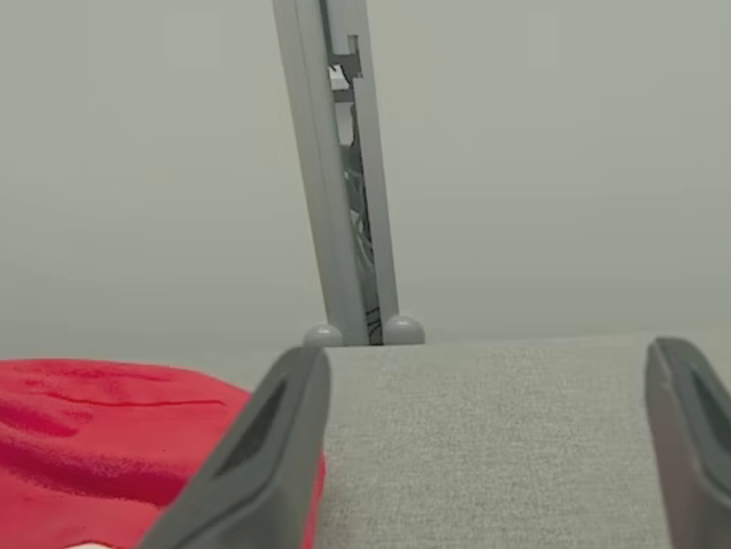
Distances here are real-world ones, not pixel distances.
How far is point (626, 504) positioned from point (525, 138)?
1.404ft

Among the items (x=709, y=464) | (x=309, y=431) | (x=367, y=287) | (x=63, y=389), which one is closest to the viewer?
(x=709, y=464)

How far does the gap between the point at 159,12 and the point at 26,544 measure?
510mm

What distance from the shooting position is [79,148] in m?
0.708

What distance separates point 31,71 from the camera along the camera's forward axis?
2.259 feet

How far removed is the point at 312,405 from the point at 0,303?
2.460 feet

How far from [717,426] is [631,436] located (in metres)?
0.263

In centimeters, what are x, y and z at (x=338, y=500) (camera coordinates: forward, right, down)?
(31.1, -1.0, 8.9)

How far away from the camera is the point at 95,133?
2.305ft

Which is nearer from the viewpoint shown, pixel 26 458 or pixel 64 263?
pixel 26 458

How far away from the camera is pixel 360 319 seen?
75.1 centimetres

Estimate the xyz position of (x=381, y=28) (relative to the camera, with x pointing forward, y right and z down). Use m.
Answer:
(0.646, 0.014, -0.199)

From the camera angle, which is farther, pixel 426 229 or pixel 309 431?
pixel 426 229

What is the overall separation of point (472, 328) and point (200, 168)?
28.1cm

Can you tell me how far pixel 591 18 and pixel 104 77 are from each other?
15.70 inches

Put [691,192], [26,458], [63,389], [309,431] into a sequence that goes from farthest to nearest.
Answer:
[691,192], [63,389], [26,458], [309,431]

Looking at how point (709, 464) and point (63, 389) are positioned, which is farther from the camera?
point (63, 389)

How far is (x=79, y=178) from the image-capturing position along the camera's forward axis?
0.719 metres

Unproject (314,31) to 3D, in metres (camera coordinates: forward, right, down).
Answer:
(0.655, -0.040, -0.197)

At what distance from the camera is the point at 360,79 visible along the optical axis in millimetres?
665

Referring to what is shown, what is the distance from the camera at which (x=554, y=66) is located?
63.5 cm

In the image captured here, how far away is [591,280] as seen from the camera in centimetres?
70.1

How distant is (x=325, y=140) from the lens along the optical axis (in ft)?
2.252
